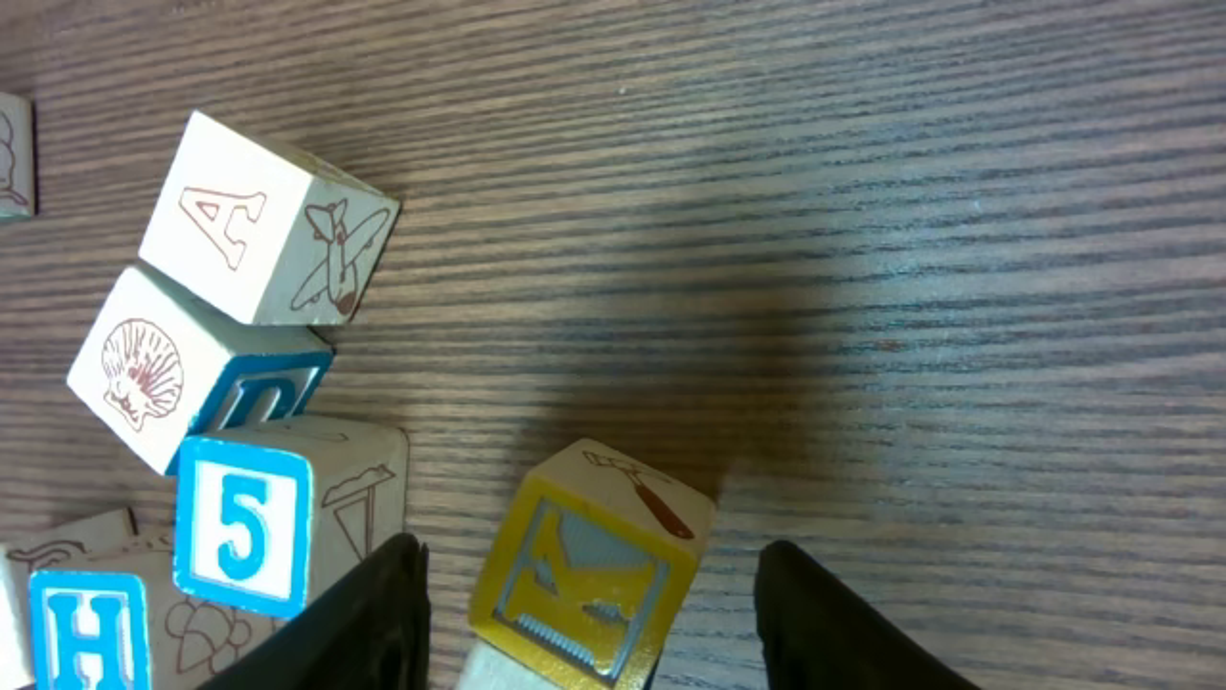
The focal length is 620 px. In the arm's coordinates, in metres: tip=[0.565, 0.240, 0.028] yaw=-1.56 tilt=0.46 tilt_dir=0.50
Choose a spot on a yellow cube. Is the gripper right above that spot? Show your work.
Yellow cube: at (598, 549)
Going straight down, the gripper lands at: (605, 570)
Gap right in the image ≈ -0.001 m
Gap up in the image ≈ 0.004 m
Image right, in the arm's axes = (cos(yaw), sin(yaw)) = (cos(-1.56), sin(-1.56)) = (0.011, -1.000)
Image up, in the arm's axes = (-sin(yaw), cos(yaw)) = (1.000, 0.011)
Move = gap right × image right + gap up × image up = -0.001 × (0.011, -1.000) + 0.004 × (1.000, 0.011) = (0.004, 0.001) m
Target = tip + move = (0.565, 0.240) + (0.004, 0.001) = (0.569, 0.241) m
Distance to move = √(0.004² + 0.001²) = 0.004 m
Lined up (within 0.02 m)? 0.004 < 0.02, so yes
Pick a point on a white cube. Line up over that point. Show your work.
White cube: at (181, 372)
Going straight down, the gripper lands at: (605, 570)
Gap right in the image ≈ -0.083 m
Gap up in the image ≈ 0.029 m
Image right, in the arm's axes = (cos(yaw), sin(yaw)) = (cos(-1.56), sin(-1.56)) = (0.011, -1.000)
Image up, in the arm's axes = (-sin(yaw), cos(yaw)) = (1.000, 0.011)
Move = gap right × image right + gap up × image up = -0.083 × (0.011, -1.000) + 0.029 × (1.000, 0.011) = (0.028, 0.083) m
Target = tip + move = (0.565, 0.240) + (0.028, 0.083) = (0.593, 0.323) m
Distance to move = √(0.028² + 0.083²) = 0.088 m
Lined up already (within 0.02 m)? 0.088 ≥ 0.02, so no
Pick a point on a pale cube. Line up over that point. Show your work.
Pale cube: at (292, 482)
Going straight down, the gripper lands at: (605, 570)
Gap right in the image ≈ -0.058 m
Gap up in the image ≈ 0.010 m
Image right, in the arm's axes = (cos(yaw), sin(yaw)) = (cos(-1.56), sin(-1.56)) = (0.011, -1.000)
Image up, in the arm's axes = (-sin(yaw), cos(yaw)) = (1.000, 0.011)
Move = gap right × image right + gap up × image up = -0.058 × (0.011, -1.000) + 0.010 × (1.000, 0.011) = (0.009, 0.058) m
Target = tip + move = (0.565, 0.240) + (0.009, 0.058) = (0.574, 0.298) m
Distance to move = √(0.009² + 0.058²) = 0.059 m
Lined up already (within 0.02 m)? 0.059 ≥ 0.02, so no
